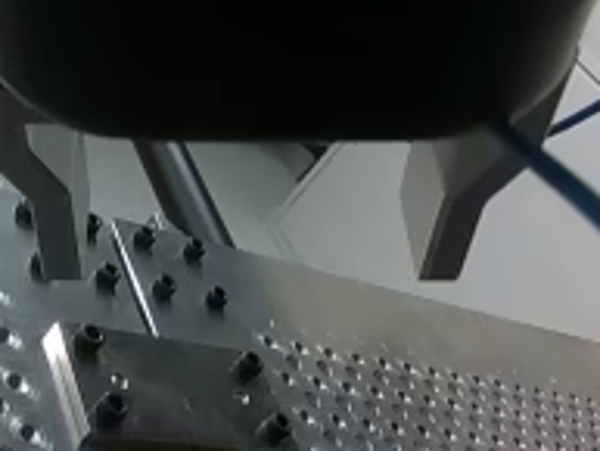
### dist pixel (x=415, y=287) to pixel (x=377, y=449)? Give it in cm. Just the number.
138

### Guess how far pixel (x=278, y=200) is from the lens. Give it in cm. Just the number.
226

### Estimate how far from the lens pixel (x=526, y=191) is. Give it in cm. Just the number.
166

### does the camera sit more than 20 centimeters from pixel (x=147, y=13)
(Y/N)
N.

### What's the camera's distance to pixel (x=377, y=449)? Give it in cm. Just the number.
42

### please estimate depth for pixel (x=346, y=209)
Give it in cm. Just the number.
195

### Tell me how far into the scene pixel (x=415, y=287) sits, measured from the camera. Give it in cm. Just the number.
178

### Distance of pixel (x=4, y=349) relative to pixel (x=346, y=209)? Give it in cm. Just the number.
165

